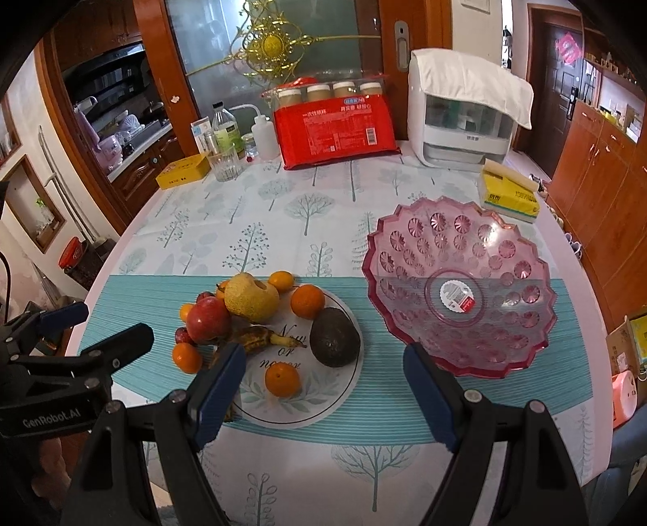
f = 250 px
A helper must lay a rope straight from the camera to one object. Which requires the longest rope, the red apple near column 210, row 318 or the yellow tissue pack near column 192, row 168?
The yellow tissue pack.

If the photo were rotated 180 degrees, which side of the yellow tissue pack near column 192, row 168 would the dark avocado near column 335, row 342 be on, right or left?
Left.

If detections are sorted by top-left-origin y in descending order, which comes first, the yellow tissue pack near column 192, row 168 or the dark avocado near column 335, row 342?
The dark avocado.

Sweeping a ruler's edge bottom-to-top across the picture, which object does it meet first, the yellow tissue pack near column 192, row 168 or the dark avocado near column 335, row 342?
The dark avocado.

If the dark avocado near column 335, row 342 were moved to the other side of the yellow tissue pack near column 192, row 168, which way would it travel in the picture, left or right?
Left.

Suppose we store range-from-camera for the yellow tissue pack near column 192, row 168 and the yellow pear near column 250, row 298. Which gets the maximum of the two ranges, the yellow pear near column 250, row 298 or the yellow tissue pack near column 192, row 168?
The yellow tissue pack.

